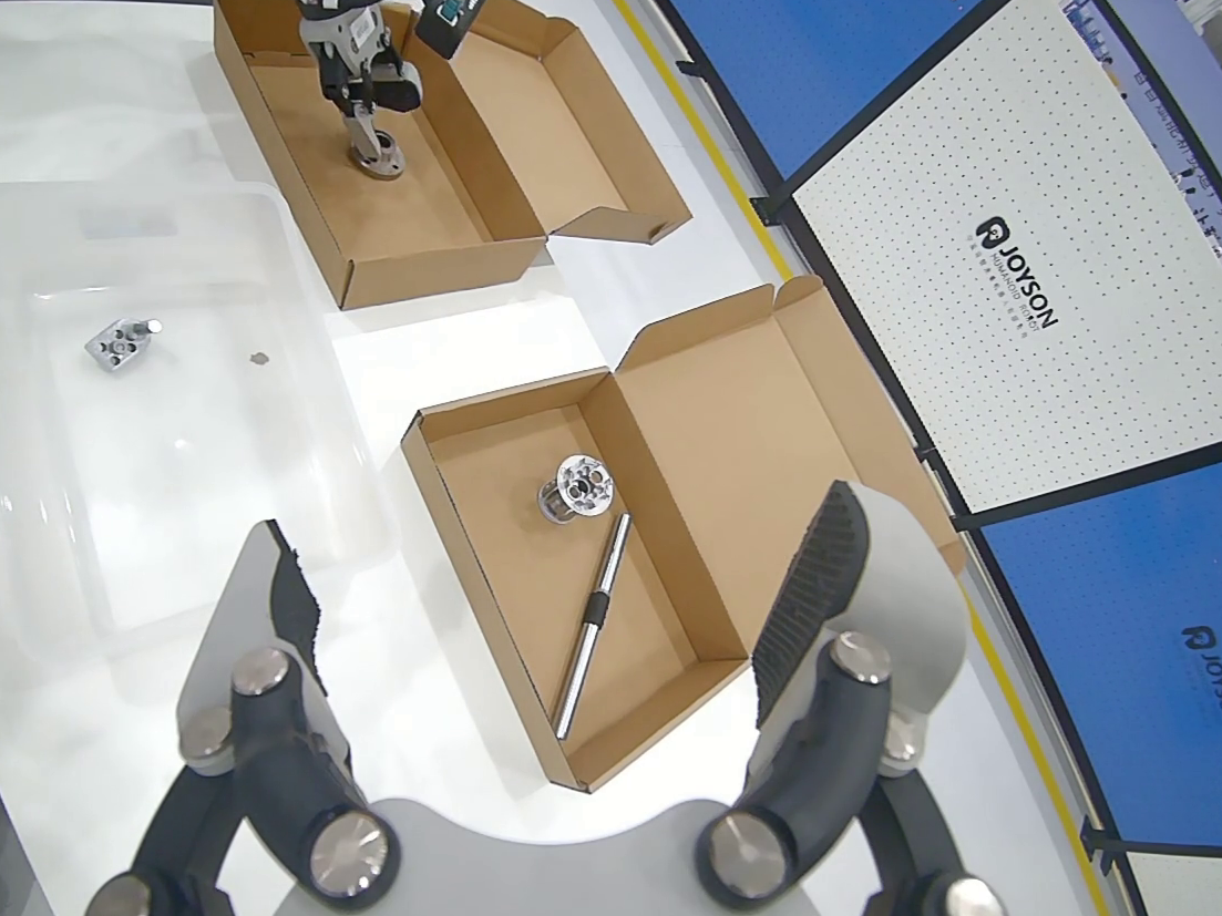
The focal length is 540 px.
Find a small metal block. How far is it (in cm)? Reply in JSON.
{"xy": [123, 340], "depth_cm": 37.9}
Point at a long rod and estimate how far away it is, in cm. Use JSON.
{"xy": [597, 620], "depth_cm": 47.4}
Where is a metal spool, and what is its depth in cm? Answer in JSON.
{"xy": [581, 486], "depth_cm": 47.5}
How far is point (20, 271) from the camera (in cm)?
35.9
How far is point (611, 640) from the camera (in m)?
0.49
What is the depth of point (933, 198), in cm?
154.5
